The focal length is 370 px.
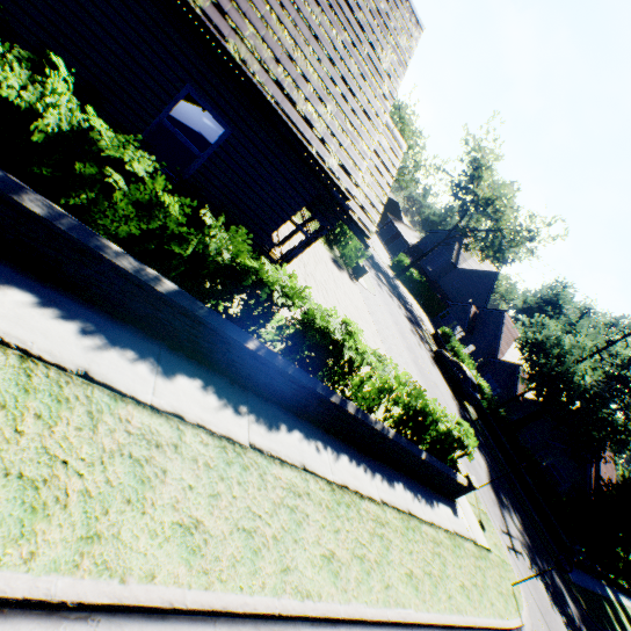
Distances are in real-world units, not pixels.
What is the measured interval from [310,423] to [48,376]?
4.97 m

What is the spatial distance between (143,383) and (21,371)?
1.39 meters

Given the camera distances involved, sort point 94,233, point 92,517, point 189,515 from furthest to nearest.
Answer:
point 94,233 → point 189,515 → point 92,517

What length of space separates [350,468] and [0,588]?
6.25 meters

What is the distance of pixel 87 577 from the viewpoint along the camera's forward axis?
3.37 meters

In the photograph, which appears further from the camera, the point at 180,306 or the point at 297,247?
the point at 297,247

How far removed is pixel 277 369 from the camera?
691 centimetres

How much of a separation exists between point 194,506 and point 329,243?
65.2ft

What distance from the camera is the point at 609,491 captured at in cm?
2366

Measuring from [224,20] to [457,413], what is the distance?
2273cm

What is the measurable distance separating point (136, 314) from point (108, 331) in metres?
0.56

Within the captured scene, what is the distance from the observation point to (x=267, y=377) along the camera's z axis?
7.05 meters

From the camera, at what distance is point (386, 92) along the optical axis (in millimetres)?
9148

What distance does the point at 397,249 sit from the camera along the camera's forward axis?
6229 centimetres

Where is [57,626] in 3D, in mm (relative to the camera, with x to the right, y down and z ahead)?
(-2070, 2501, 3125)

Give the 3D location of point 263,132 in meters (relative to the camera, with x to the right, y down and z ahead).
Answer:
(-0.98, -3.53, 7.10)

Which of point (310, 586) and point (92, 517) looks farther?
point (310, 586)

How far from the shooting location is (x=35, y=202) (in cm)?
447

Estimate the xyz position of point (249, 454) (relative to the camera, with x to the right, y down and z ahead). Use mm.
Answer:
(-1014, 2161, 5905)

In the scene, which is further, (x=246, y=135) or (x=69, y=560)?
(x=246, y=135)

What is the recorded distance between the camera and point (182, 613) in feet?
12.8

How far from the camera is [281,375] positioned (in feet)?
23.2

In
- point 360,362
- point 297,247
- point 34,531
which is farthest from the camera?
point 297,247
